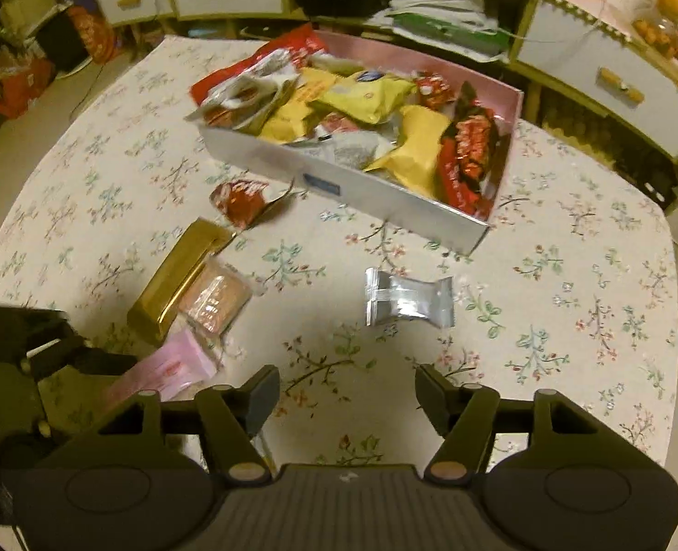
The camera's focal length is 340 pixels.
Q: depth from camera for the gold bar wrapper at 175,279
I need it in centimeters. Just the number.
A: 23.7
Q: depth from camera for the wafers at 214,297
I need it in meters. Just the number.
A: 0.222
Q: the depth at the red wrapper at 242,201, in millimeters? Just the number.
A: 244
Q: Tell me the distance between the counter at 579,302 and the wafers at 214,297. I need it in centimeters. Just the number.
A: 28.7
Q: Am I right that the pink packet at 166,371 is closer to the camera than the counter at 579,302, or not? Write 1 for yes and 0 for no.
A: 1
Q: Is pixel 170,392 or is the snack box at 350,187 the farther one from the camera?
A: snack box at 350,187
